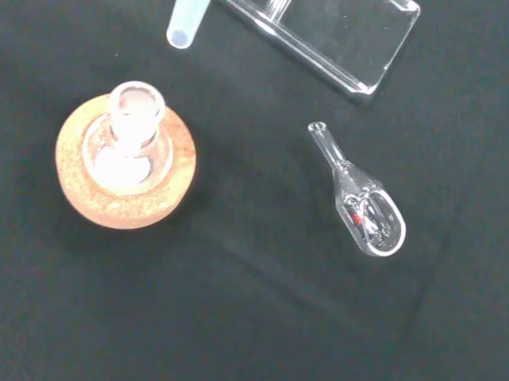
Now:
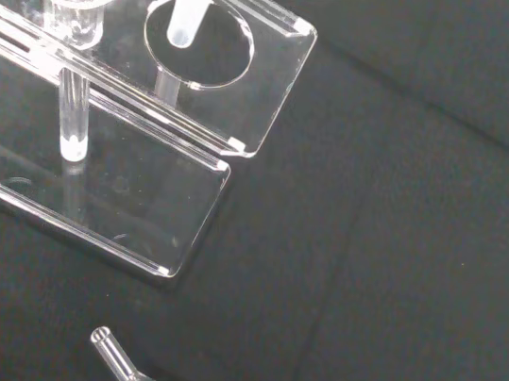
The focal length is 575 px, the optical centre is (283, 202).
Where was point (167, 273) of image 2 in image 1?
[366, 90]
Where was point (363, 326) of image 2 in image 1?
out of view
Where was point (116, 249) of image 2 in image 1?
[323, 64]
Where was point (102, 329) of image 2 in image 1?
[318, 123]
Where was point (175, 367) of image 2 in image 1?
[369, 168]
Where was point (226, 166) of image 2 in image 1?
[415, 7]
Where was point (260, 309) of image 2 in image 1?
[440, 135]
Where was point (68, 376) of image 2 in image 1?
[286, 159]
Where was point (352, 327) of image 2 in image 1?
out of view
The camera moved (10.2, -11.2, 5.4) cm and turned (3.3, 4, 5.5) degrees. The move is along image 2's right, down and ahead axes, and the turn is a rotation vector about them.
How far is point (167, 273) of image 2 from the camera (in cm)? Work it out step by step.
Same point in image 1: (366, 90)
Lens distortion: small
With the camera's turn undone = (366, 90) rotated by (-3.3, -4, -5.5) degrees = (315, 119)
Disparity in y = 119 - 273 = -154 px
Pixels from centre = 119 - 202 = -83 px
Depth = (focal length * move down - pixels from centre * move ahead) / disparity = (575 * (-11.2) - (-83) * 5.4) / (-154) = (-6440 - (-448.2)) / (-154) = -5991.8 / (-154) = 38.9 cm
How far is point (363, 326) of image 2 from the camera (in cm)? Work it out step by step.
Same point in image 1: out of view, so can't triangulate
Depth: about 43.0 cm
